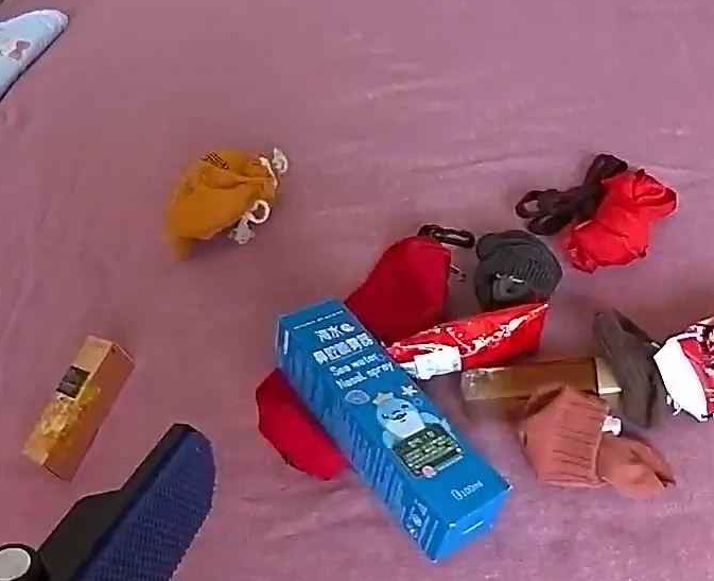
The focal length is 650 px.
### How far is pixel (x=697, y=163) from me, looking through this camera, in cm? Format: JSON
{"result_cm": 46.3}

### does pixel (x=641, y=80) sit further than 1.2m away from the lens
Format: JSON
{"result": false}

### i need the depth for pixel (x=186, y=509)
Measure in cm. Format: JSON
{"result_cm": 11.0}

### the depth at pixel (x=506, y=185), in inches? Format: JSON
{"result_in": 20.0}

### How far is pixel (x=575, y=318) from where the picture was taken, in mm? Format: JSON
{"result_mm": 408}

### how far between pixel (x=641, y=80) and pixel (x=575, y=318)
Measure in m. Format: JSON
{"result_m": 0.289}

